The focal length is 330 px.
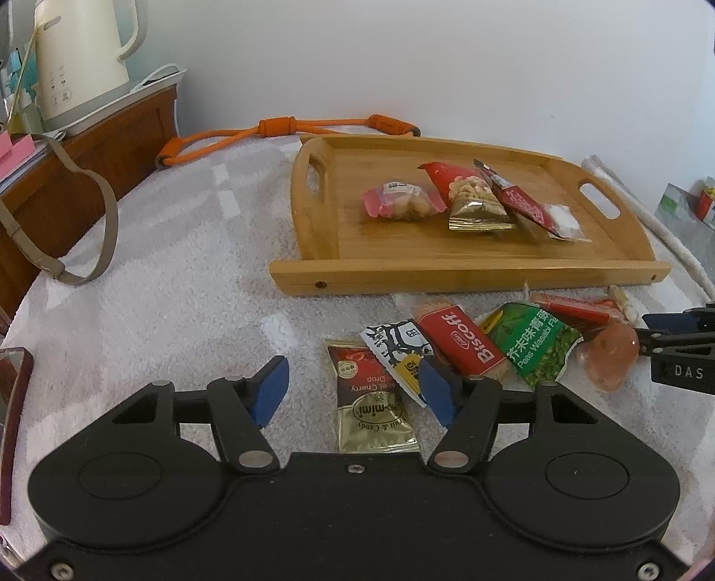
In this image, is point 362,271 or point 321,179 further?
point 321,179

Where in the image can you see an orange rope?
[277, 130]

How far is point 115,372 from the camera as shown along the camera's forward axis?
0.594ft

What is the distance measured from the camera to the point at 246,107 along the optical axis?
56.1cm

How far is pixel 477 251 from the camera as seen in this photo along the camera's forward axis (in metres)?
0.25

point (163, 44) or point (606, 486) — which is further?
point (163, 44)

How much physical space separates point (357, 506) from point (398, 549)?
1.2 cm

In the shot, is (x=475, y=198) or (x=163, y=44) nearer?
(x=475, y=198)

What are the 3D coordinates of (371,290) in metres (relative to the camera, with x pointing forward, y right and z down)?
(0.219, 0.009, 0.005)

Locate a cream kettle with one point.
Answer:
(82, 62)

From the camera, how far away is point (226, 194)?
330 mm

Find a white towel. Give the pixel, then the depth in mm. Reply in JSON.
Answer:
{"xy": [178, 291], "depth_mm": 230}

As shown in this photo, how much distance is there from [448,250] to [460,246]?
1.3 centimetres

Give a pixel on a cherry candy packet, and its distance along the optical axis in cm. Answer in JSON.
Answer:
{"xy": [370, 402], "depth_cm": 16.5}

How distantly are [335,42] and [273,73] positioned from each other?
13.0 centimetres

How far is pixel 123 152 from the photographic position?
0.40 metres

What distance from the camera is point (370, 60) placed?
18.71 inches

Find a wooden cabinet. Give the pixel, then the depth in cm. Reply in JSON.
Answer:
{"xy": [90, 156], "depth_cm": 33.2}

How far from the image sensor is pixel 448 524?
0.141 ft

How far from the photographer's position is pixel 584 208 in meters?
0.33

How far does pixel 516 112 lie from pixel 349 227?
442 mm

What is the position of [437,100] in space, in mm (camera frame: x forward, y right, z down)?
(504, 139, -316)
